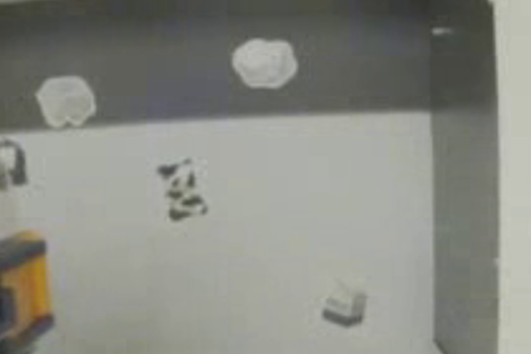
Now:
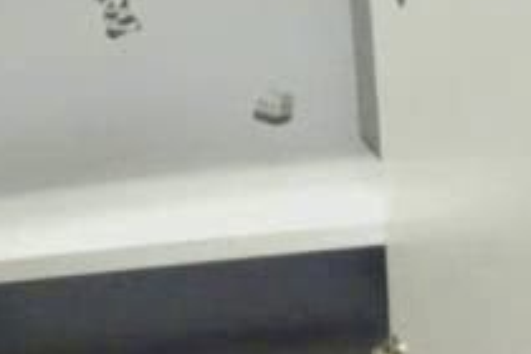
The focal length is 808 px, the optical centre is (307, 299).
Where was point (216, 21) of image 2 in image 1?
[289, 206]
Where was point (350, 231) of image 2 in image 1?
out of view
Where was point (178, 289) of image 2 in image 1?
out of view
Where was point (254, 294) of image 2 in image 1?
out of view
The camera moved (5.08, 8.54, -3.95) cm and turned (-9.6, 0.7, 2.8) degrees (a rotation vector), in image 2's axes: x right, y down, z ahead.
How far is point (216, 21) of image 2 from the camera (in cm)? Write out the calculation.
In image 1: (289, 206)
Lens distortion: too large to triangulate
Estimated depth: about 67.0 cm
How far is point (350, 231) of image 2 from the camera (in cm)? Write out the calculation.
In image 1: out of view, so can't triangulate
Estimated depth: about 44.1 cm
